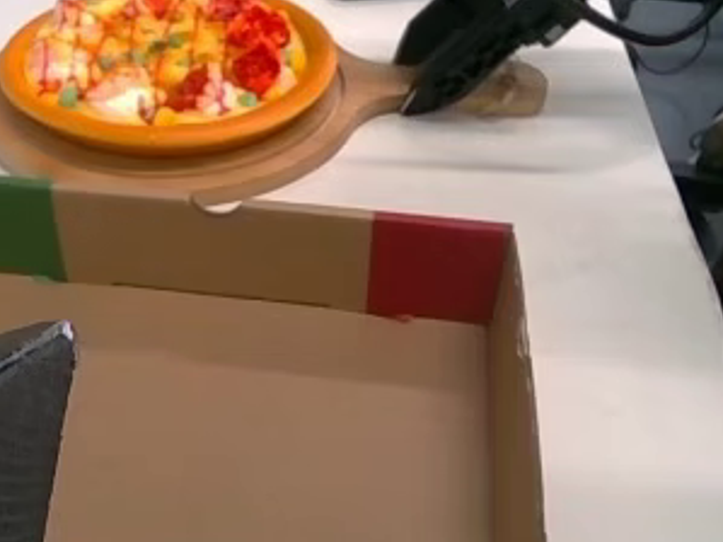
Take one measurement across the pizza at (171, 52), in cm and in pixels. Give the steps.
Actual size ≈ 13.4 cm
Opposite edges: (30, 52), (303, 52)
Size in pixels = 303 - 30 = 273 px
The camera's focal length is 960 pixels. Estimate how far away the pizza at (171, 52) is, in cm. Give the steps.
Distance from the camera = focal length * actual size / size in pixels = 960 * 13.4 / 273 = 47.1 cm
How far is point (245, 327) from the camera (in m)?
0.356
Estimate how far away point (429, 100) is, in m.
0.471
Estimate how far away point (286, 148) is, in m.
0.439
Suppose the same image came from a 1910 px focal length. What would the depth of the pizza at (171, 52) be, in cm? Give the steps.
Distance from the camera = focal length * actual size / size in pixels = 1910 * 13.4 / 273 = 93.8 cm
